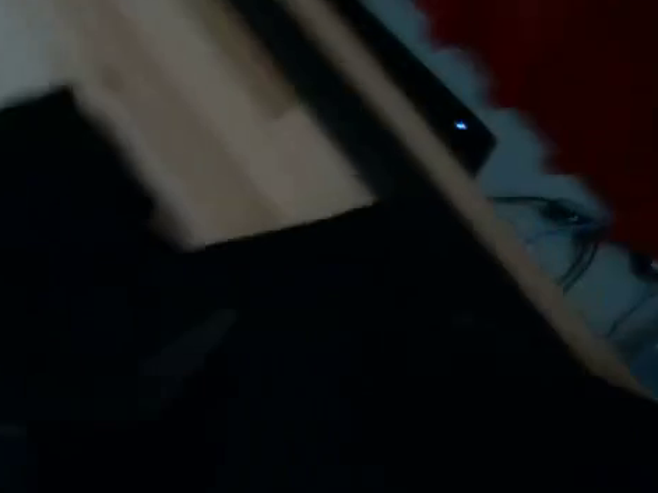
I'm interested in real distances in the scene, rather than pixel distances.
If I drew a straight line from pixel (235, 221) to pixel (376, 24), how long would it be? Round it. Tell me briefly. Straight line: 0.11 meters.
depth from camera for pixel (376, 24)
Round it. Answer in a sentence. It's roughly 0.21 meters from the lens.
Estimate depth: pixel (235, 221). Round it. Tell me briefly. Close to 0.19 meters.
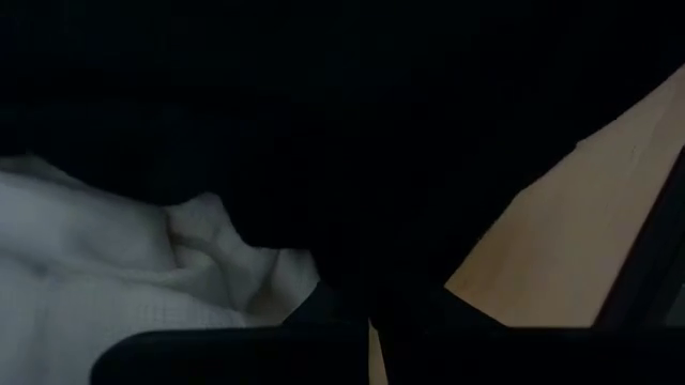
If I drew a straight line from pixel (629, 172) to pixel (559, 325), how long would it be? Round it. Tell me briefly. Straight line: 0.06 meters.
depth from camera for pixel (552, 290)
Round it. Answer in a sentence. It's roughly 0.12 meters from the lens.
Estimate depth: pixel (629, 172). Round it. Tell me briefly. Close to 0.11 meters.
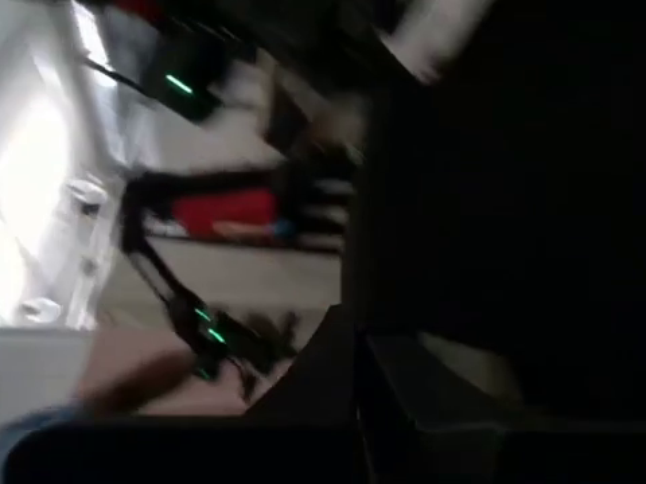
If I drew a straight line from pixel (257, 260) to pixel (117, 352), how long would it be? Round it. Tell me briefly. Straight line: 0.94 meters.
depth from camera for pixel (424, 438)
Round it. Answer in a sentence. It's roughly 0.06 meters from the lens.
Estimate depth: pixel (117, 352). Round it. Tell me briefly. Close to 1.90 meters.
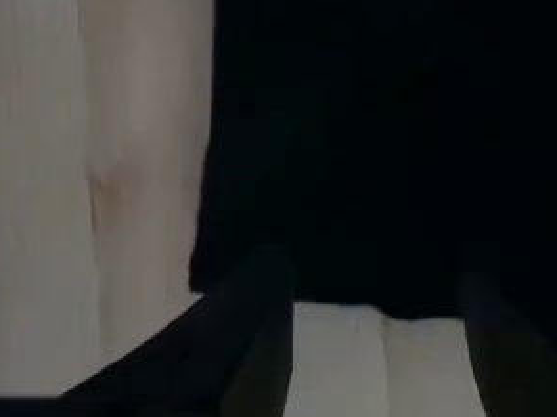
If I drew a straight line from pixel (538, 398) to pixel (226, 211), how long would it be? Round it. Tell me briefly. Straight line: 0.12 meters.
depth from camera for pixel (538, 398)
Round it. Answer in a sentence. It's roughly 0.08 meters from the lens.
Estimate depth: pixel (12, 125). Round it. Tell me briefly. Close to 0.22 meters.
